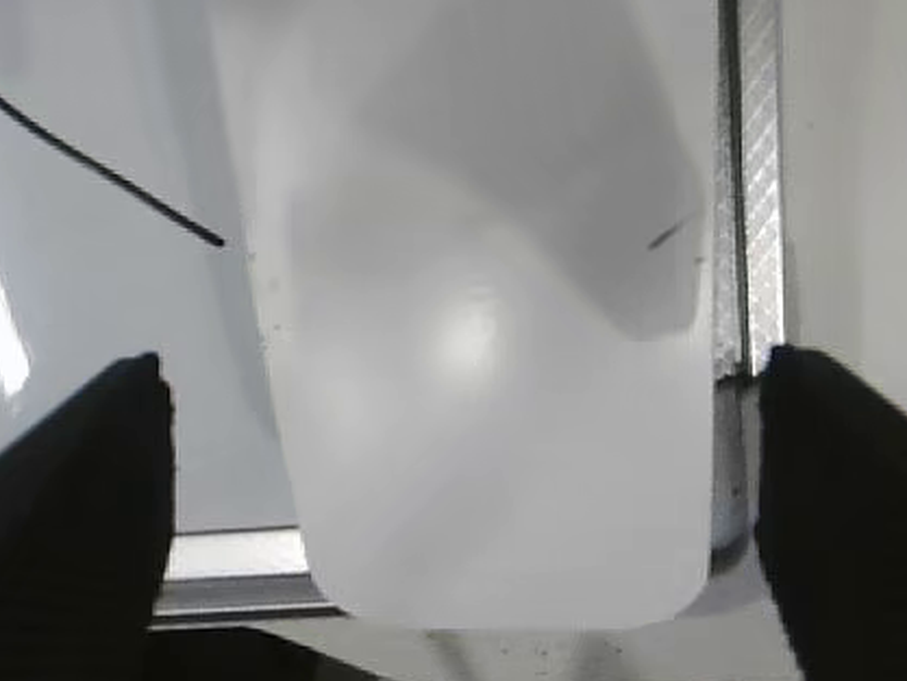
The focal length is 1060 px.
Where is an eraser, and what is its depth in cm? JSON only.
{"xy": [466, 151], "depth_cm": 12.9}
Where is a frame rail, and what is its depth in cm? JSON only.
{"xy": [753, 151], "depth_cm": 16.0}
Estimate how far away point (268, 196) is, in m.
0.14
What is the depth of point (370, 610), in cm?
17.1
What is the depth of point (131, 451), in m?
0.11
